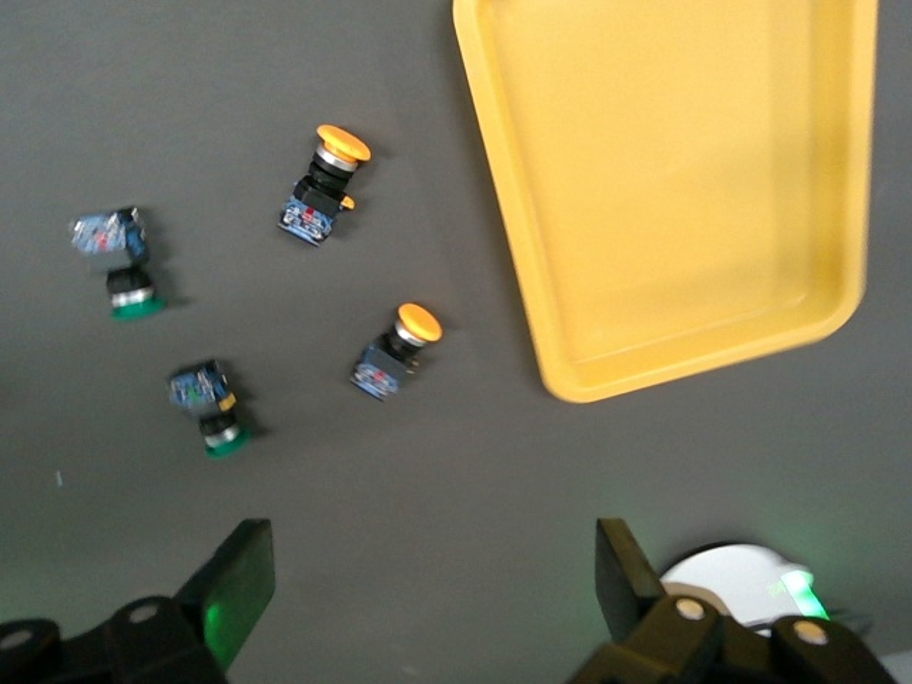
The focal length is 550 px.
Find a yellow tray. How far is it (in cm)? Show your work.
Pixel: (686, 184)
Edge pixels: (499, 201), (868, 201)
Span in pixels = 868 - 499 = 369 px
Real span ≈ 27.4 cm
Distance from the camera = focal length · real span / span in pixels = 550 · 27.4 / 369 = 40.8 cm
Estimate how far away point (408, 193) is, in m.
0.409
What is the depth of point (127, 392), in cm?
46.6
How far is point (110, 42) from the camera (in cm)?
35.5
